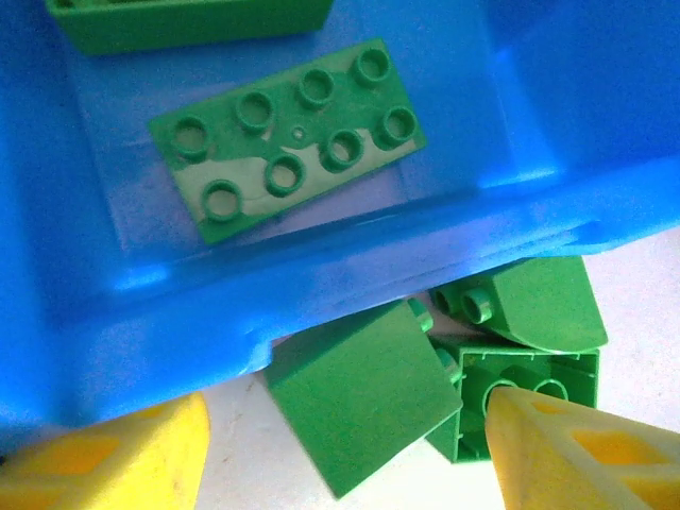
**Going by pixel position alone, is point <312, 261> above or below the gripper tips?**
above

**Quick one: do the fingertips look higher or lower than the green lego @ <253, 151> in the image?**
lower

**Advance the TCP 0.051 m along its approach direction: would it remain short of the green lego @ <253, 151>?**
nope

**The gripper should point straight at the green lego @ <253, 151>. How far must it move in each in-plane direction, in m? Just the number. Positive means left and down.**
(+0.022, -0.051)

